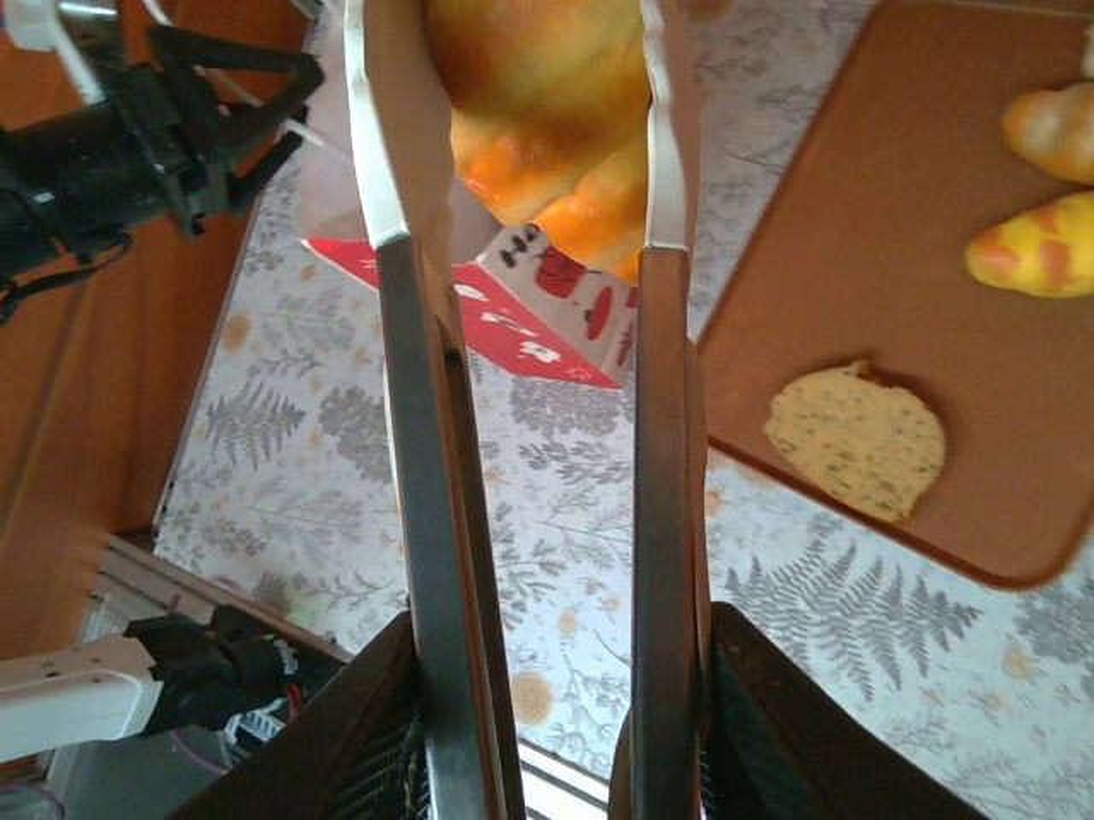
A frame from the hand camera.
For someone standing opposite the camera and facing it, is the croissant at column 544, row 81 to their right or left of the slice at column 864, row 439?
Right

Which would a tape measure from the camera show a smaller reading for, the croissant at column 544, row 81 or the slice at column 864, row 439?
The croissant

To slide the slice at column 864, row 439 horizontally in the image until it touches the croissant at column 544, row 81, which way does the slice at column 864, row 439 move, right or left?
Left

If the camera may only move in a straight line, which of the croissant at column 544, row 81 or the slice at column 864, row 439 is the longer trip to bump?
The slice

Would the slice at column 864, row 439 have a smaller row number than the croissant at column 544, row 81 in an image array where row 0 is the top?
No

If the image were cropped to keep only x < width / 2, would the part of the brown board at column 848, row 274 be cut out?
Yes

